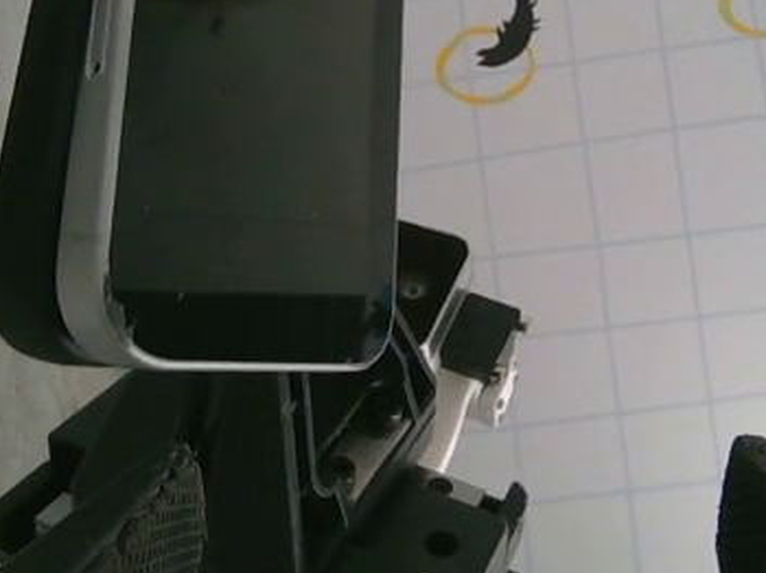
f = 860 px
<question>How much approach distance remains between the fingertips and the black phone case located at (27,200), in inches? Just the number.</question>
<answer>0.8</answer>
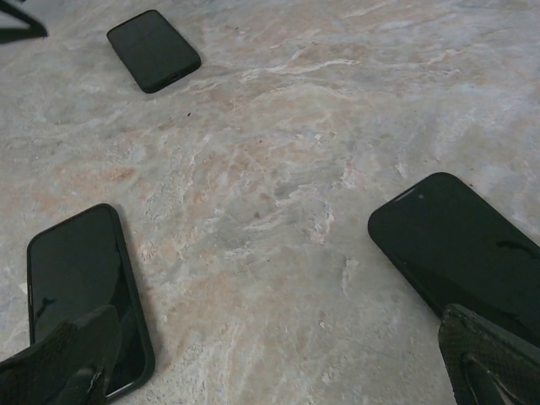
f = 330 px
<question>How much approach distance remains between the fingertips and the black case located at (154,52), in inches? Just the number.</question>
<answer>13.5</answer>
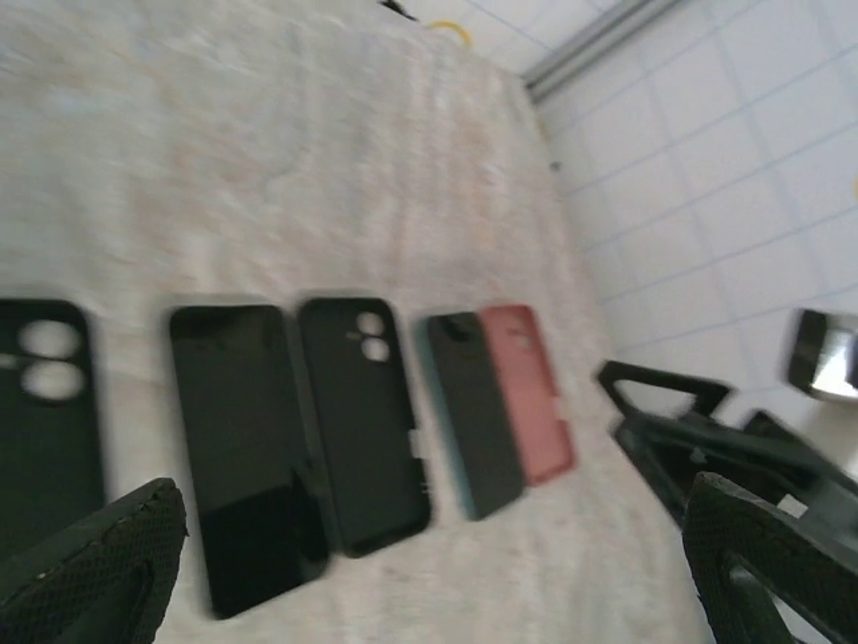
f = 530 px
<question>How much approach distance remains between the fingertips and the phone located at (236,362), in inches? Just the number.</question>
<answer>6.2</answer>
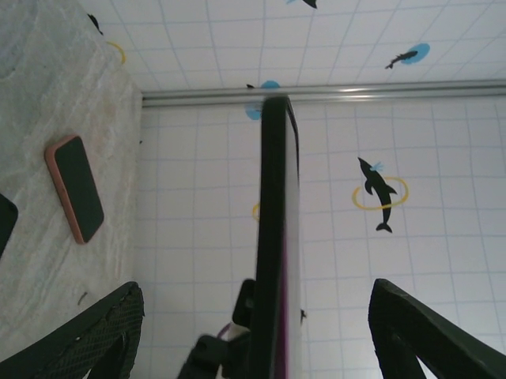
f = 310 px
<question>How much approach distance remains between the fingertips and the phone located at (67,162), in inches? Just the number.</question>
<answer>12.0</answer>
